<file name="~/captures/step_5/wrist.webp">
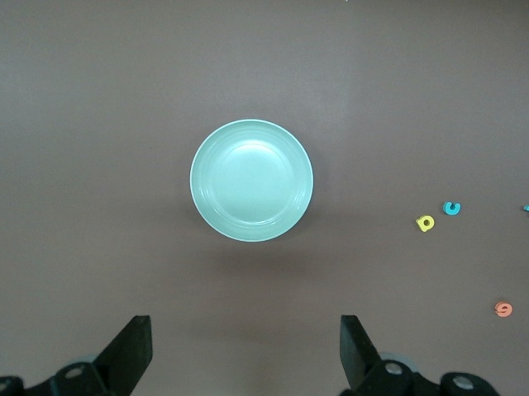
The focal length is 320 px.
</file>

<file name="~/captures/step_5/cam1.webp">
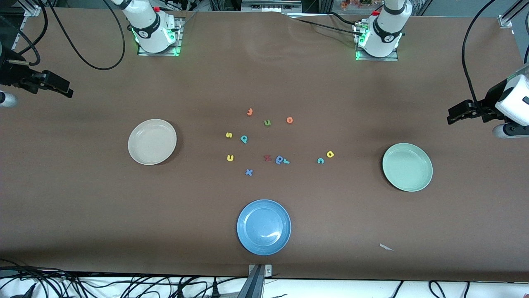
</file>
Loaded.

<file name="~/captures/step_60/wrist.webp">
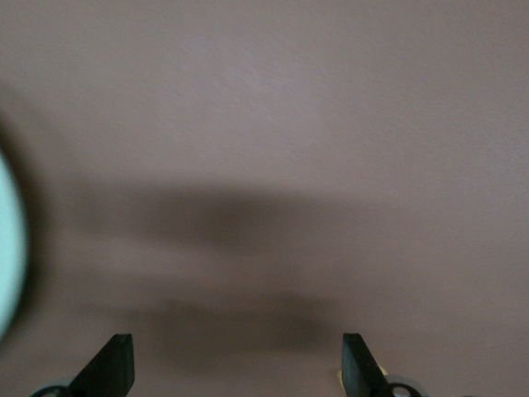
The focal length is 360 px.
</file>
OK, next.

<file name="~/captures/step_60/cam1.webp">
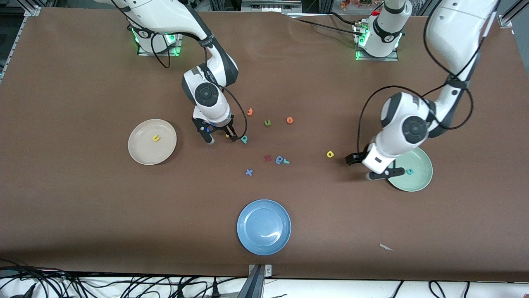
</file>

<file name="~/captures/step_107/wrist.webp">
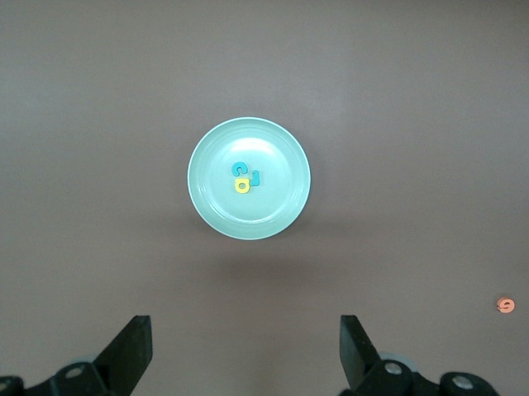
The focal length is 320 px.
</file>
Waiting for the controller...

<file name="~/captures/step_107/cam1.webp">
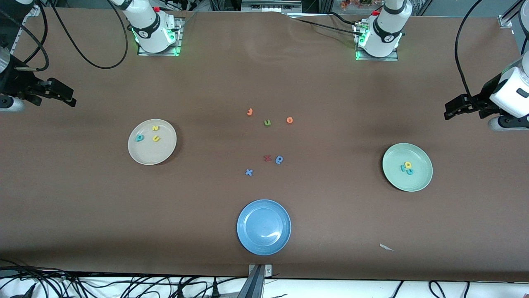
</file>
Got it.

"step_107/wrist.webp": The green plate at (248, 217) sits 21.3 in from the camera.
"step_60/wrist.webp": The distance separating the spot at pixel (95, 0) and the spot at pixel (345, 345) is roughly 8.1 in.
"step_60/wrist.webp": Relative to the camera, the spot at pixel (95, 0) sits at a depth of 7.3 in.
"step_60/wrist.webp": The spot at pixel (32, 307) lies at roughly 8.0 in from the camera.
